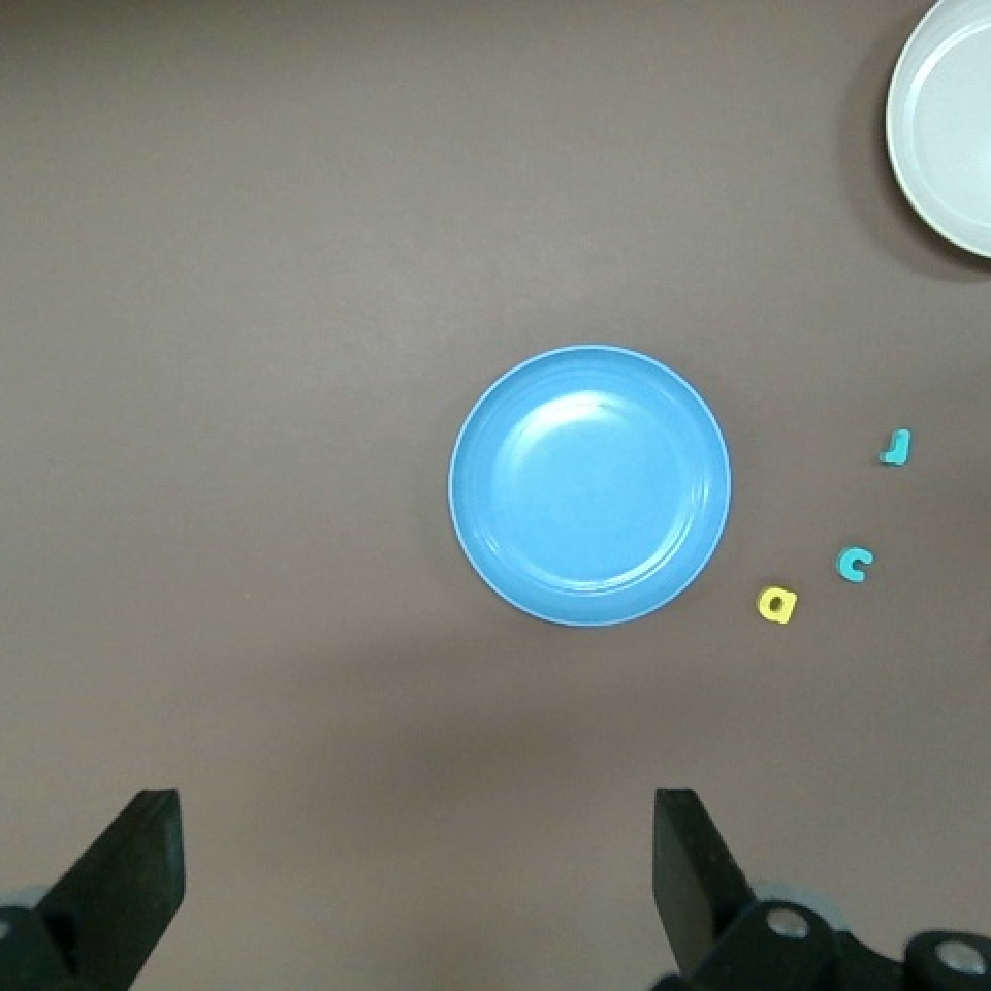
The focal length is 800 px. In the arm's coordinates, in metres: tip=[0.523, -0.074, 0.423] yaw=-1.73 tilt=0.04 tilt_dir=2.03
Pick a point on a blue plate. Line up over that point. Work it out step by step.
Blue plate: at (591, 484)
Spot straight below the gripper: (474, 529)
Error right in the picture ≈ 0.085 m
Error up in the picture ≈ 0.029 m
Picture right, in the arm's axes = (cos(yaw), sin(yaw)) = (cos(-1.73), sin(-1.73)) = (-0.159, -0.987)
Picture up, in the arm's axes = (-sin(yaw), cos(yaw)) = (0.987, -0.159)
Move = error right · picture right + error up · picture up = 0.085 · (-0.159, -0.987) + 0.029 · (0.987, -0.159) = (0.015, -0.089) m
Goal = tip + move = (0.523, -0.074) + (0.015, -0.089) = (0.538, -0.163) m
Length of the move = √(0.015² + (-0.089)²) = 0.090 m
Lined up before the move (within 0.02 m)? 0.090 ≥ 0.02, so no
